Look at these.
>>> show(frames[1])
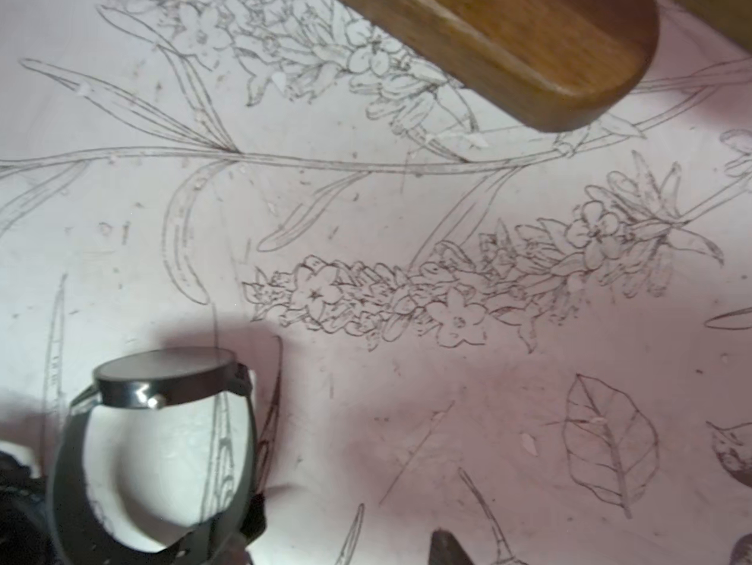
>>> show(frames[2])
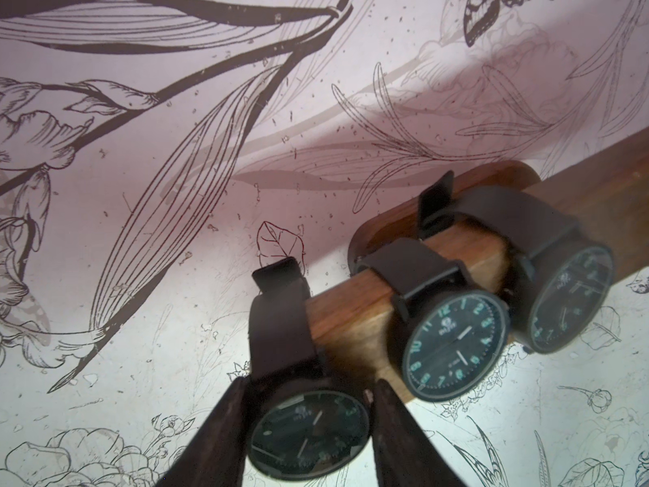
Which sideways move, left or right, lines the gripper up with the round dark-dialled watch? Right
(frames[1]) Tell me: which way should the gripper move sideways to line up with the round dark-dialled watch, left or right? Left
